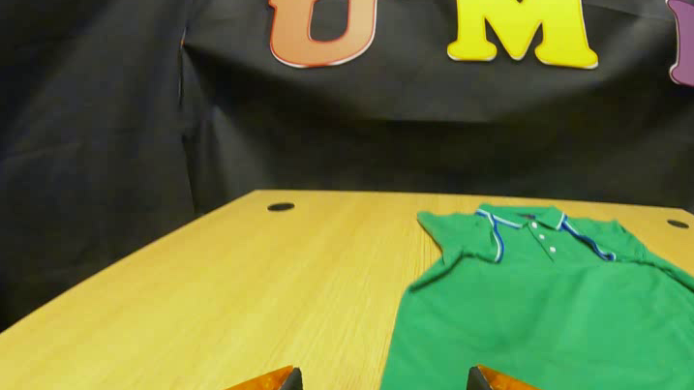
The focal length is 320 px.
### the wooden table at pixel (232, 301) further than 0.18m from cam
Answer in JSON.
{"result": true}

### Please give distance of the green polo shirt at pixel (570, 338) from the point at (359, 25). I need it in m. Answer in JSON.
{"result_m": 0.766}

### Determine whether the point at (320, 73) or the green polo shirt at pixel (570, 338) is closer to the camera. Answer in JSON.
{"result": "green polo shirt at pixel (570, 338)"}

